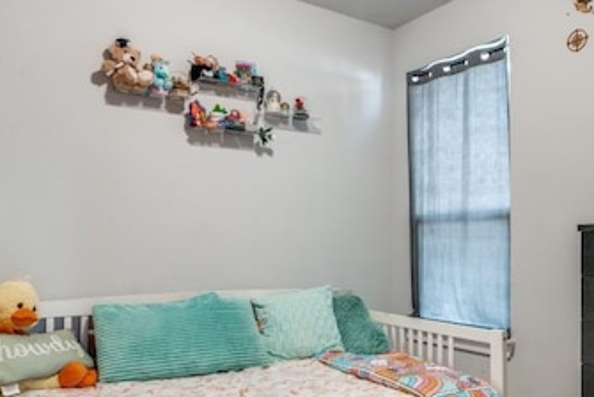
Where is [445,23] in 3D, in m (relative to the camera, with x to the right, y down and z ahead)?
(0.89, -1.02, 3.32)

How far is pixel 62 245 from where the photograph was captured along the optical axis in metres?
2.63

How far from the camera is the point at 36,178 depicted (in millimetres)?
2616

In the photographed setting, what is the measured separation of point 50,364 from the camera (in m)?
2.15

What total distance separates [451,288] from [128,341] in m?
1.79

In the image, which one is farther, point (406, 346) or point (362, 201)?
point (362, 201)

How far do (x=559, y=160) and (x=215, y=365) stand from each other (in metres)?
1.88

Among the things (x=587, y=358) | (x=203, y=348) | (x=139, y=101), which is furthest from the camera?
(x=139, y=101)

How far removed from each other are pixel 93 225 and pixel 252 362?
982 millimetres

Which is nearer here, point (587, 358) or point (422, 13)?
point (587, 358)

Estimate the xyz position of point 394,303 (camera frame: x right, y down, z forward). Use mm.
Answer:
(646, 699, 3551)

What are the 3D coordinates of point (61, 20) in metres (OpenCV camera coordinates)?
(-1.03, -0.77, 2.73)

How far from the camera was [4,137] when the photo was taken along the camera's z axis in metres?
2.57

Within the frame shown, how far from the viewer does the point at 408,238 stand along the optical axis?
11.4ft

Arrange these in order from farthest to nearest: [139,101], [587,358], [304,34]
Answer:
[304,34], [139,101], [587,358]

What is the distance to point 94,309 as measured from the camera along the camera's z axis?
7.92ft

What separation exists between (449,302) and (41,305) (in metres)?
2.09

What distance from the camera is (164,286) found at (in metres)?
2.84

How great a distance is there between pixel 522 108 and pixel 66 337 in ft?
7.78

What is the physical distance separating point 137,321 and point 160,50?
1.36 m

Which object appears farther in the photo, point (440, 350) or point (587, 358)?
point (440, 350)

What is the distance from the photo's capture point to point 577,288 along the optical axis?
2.47 meters

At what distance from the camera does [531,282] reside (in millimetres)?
2679
